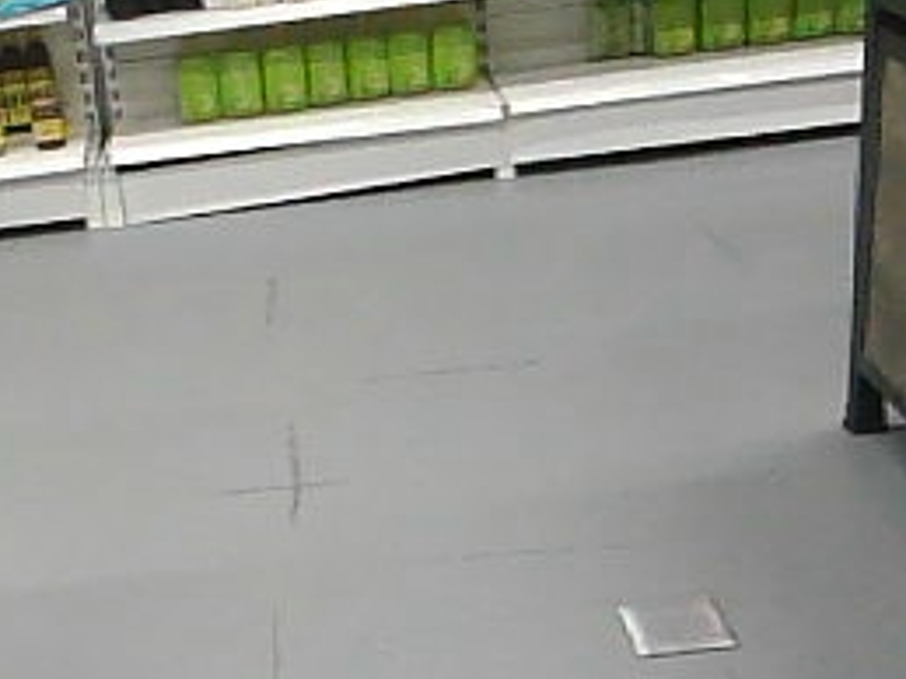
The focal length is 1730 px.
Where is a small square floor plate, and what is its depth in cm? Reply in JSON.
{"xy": [683, 624], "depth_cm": 202.5}
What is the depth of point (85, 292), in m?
3.512
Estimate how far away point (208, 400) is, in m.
2.884
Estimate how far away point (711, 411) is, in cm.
257.5
